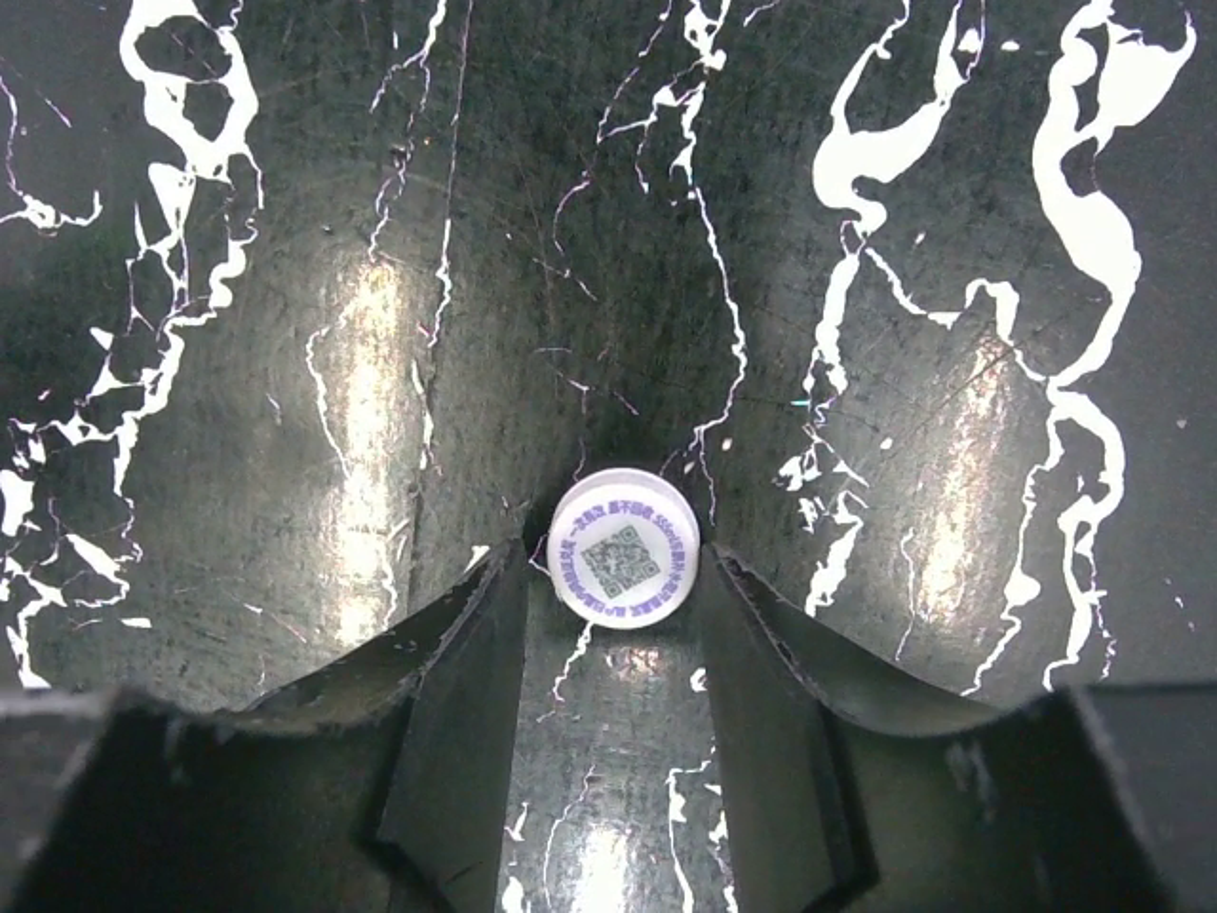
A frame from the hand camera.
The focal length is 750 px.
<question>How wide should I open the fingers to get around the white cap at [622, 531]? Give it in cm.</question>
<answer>Approximately 2.8 centimeters</answer>
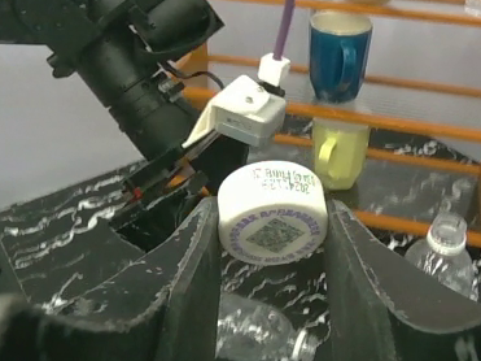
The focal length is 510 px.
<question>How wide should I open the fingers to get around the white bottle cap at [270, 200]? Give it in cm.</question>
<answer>Approximately 2.7 centimeters</answer>
